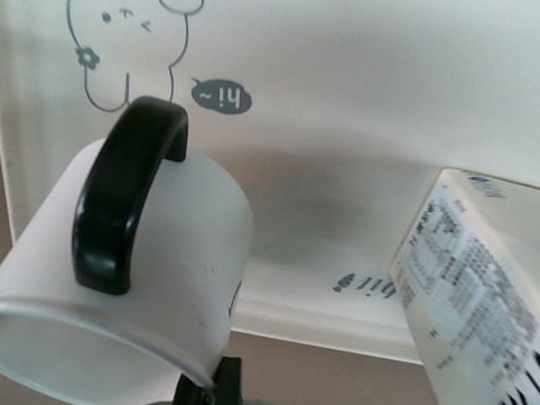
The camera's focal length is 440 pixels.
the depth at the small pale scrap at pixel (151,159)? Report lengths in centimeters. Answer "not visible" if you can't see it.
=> not visible
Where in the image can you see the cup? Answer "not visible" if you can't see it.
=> (120,294)
